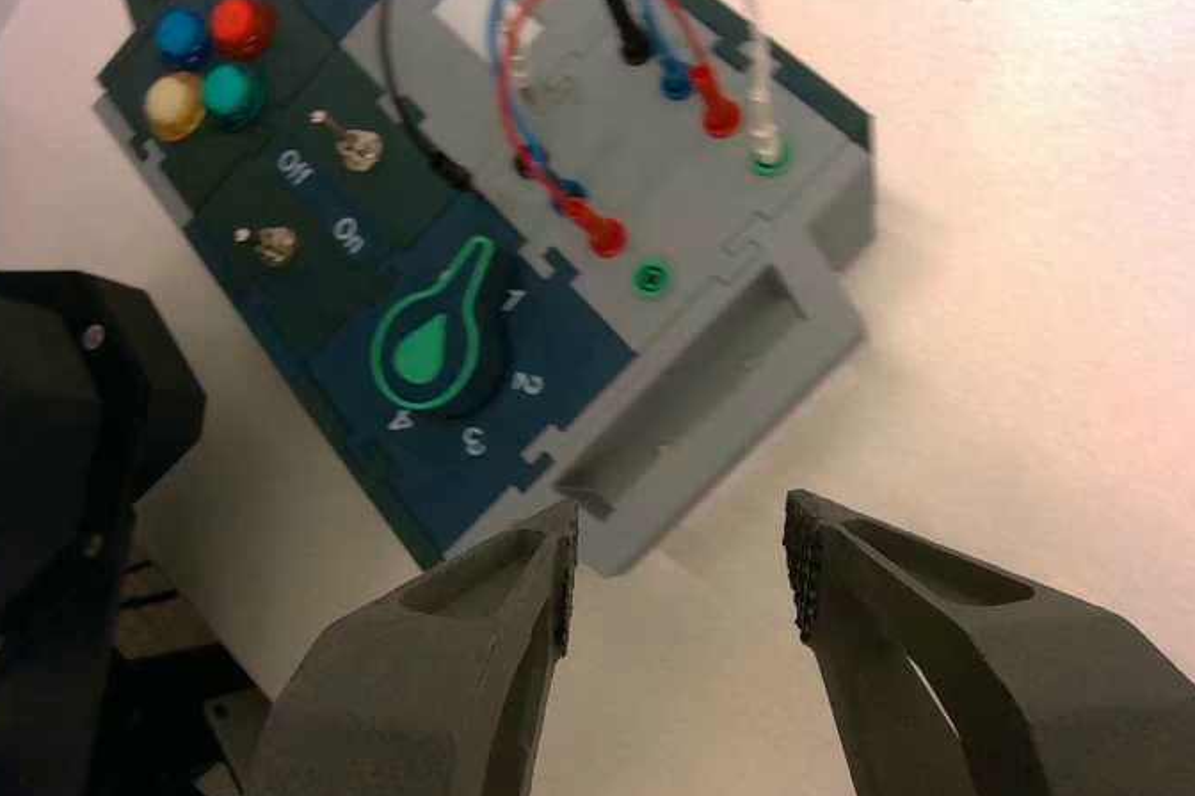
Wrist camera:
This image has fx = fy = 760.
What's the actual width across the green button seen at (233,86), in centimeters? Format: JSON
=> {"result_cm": 2.5}
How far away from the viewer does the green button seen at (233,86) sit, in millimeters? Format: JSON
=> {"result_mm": 327}
